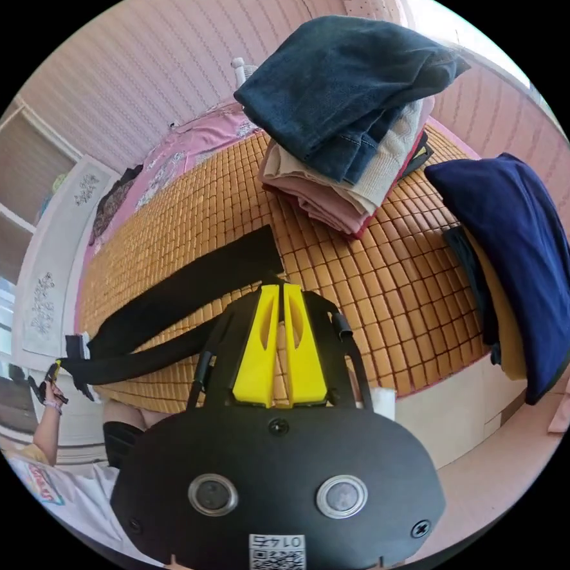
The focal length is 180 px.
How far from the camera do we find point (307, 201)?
221 mm

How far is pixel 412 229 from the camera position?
0.779 ft

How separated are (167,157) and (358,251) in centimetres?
106.4

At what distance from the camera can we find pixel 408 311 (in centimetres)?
21.0

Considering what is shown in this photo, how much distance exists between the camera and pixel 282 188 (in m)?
0.239

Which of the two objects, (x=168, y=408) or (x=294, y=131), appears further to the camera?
(x=168, y=408)

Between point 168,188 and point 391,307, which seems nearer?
point 391,307

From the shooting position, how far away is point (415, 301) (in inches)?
8.25

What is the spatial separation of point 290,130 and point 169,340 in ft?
1.327

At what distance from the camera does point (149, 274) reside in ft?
1.349

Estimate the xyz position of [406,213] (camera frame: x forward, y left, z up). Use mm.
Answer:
(248, -202, 119)

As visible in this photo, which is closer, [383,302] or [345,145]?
[345,145]

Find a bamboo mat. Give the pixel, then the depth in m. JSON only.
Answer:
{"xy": [382, 273], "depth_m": 0.236}

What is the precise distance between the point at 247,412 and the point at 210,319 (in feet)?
0.928

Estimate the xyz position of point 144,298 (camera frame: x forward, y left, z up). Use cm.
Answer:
(38.3, 36.4, -3.4)

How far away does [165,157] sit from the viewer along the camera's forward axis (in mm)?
710

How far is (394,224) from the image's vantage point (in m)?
0.249

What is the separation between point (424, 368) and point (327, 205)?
0.244 m
